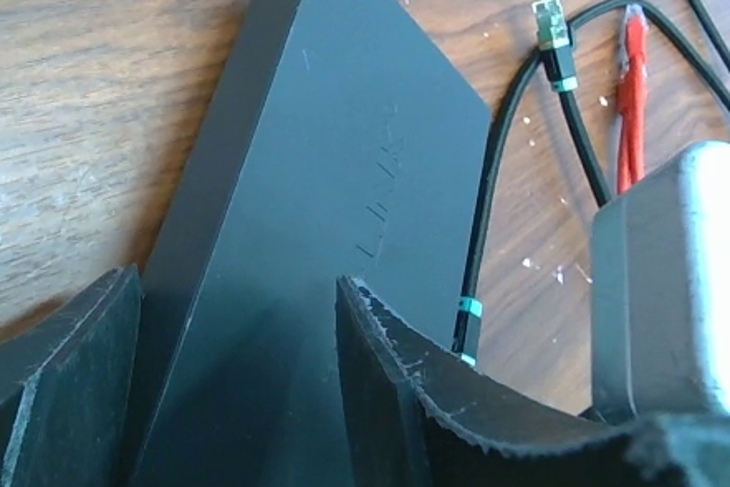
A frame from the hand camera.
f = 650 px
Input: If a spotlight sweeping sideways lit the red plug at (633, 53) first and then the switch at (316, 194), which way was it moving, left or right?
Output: left
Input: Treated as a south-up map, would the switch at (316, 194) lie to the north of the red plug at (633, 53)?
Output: yes
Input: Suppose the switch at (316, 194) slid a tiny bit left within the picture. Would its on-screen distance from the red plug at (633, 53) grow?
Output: yes
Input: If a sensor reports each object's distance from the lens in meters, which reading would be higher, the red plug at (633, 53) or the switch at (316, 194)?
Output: the red plug
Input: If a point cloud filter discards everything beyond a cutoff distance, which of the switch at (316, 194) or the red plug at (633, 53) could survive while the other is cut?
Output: the switch
